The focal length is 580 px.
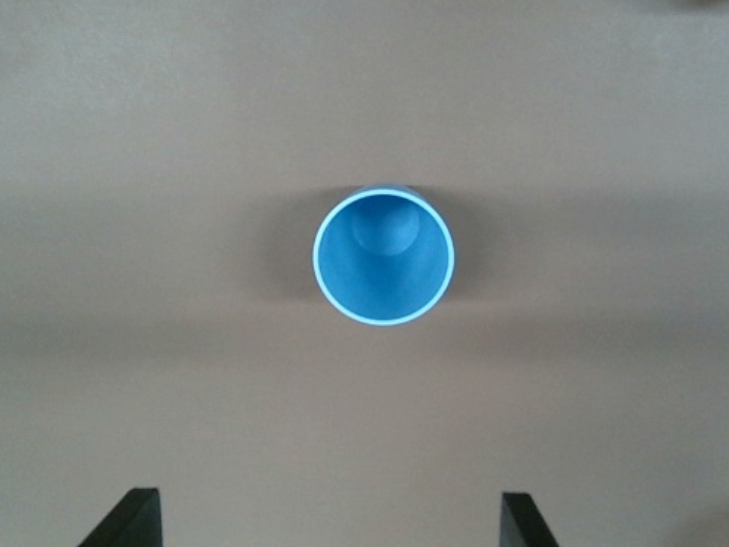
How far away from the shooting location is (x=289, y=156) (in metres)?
0.414

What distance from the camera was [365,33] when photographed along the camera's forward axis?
389mm

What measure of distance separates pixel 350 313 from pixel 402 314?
3.1 cm

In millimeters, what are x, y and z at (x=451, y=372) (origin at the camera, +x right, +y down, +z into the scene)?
(69, 79, 456)

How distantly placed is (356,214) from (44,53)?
0.240 metres

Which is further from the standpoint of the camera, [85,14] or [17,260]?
[17,260]

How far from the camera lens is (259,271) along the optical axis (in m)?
0.439

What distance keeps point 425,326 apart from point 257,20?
0.808 feet

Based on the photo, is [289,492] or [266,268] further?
[289,492]

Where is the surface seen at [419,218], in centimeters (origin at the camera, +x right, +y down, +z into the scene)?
(3.9, -3.9, 41.8)

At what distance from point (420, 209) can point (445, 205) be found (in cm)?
2.1

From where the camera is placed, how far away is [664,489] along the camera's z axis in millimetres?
478

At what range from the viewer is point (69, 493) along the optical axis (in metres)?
0.504

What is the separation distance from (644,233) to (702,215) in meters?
0.042

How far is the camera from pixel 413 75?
0.396 metres

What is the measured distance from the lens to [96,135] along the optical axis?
41.5cm

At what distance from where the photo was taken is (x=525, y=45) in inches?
15.24

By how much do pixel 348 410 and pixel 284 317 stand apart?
3.70 inches

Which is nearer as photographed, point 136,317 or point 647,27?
point 647,27

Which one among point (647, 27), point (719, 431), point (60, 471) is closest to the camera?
point (647, 27)

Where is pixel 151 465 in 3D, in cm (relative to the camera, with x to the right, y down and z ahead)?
(-18.3, 16.5, 49.2)

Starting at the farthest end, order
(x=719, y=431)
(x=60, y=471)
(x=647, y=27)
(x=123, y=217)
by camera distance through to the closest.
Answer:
(x=60, y=471) > (x=719, y=431) > (x=123, y=217) > (x=647, y=27)

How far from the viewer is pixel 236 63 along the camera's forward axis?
398 millimetres
